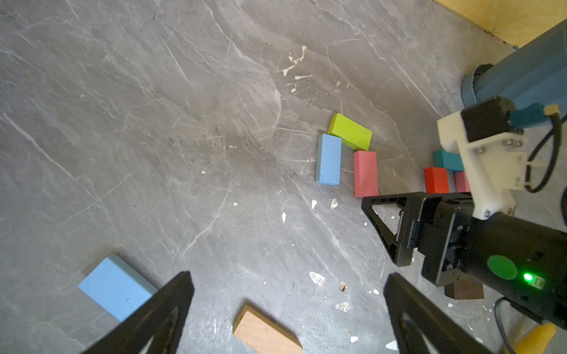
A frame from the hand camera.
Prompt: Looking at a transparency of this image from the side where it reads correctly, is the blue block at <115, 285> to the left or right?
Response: left

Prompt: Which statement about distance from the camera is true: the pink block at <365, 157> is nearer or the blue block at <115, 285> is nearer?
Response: the blue block is nearer

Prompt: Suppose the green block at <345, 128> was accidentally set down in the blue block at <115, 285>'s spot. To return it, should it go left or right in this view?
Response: right

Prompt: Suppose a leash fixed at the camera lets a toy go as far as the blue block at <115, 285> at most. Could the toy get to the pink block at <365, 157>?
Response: no

